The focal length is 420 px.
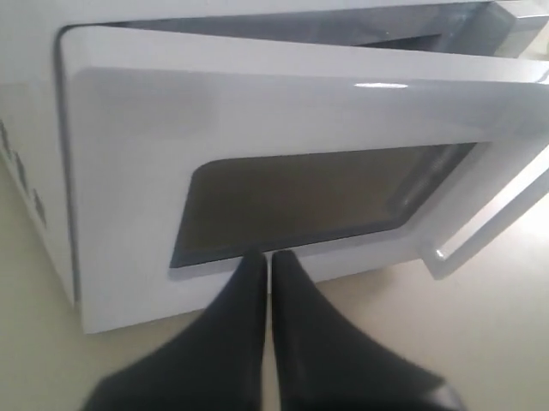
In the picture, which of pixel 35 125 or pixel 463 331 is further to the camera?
pixel 463 331

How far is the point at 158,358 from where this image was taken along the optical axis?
0.215 ft

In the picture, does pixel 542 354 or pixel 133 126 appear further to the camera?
pixel 542 354

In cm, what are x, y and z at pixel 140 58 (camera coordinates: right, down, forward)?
(-4.8, -4.6, 15.4)

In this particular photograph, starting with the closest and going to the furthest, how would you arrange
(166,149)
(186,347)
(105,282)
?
(186,347)
(166,149)
(105,282)

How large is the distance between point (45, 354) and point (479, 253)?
0.477 meters

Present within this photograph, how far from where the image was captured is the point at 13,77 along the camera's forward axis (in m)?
0.233

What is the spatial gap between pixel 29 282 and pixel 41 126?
196 millimetres

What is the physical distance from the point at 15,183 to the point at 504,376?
50.8cm

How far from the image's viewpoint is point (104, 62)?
0.148 meters

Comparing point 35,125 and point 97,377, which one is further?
point 97,377

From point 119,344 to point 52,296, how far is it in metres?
0.068

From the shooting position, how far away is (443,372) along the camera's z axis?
15.85 inches

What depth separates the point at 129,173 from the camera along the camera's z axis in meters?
0.193

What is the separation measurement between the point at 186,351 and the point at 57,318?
321 mm

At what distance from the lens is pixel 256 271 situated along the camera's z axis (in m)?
0.099

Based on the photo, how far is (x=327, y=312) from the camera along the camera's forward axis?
0.267 ft

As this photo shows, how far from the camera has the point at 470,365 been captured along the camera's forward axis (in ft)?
1.367

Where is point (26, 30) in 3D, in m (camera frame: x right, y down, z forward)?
(-0.105, -0.067, 0.182)

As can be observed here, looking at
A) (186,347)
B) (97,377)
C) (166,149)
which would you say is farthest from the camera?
(97,377)

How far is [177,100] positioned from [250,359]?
124 millimetres

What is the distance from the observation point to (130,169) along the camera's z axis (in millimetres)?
191

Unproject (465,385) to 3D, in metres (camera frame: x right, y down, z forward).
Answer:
(0.180, 0.187, 0.400)
